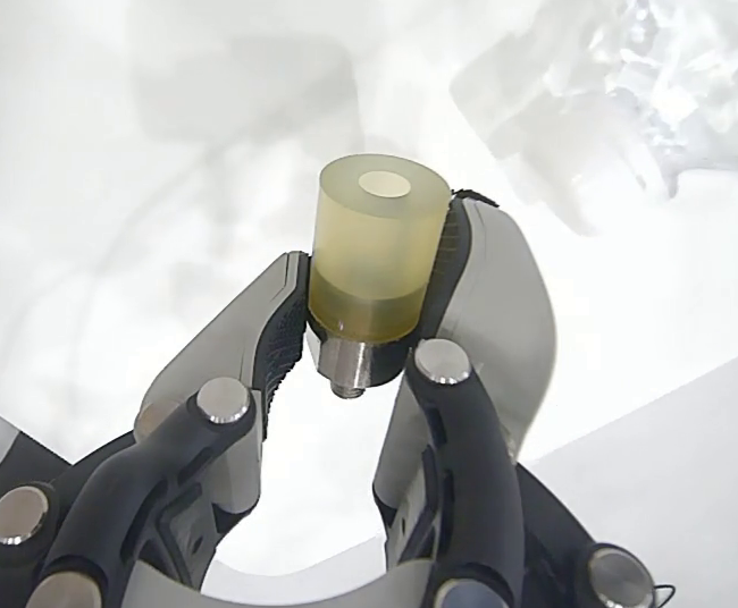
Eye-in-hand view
Operator: Give the depth of pixel column 301, row 106 relative to the camera.
Robot: 6.1 inches or so.
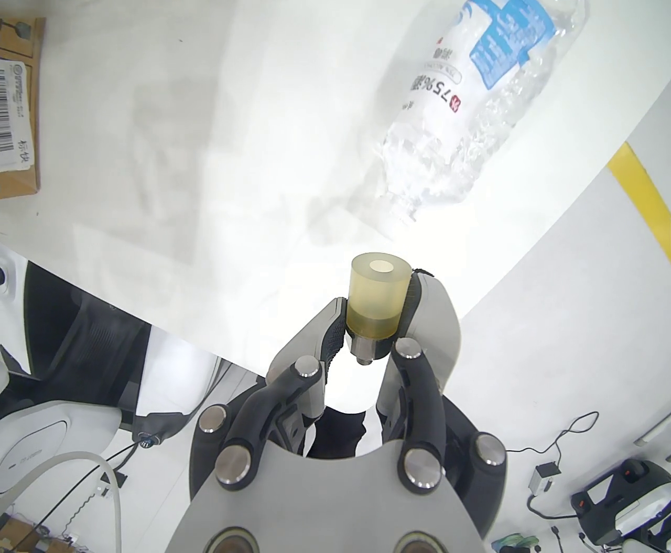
Operator: Give the depth of pixel column 570, row 299 relative to the camera.
Robot: 36.0 inches or so.
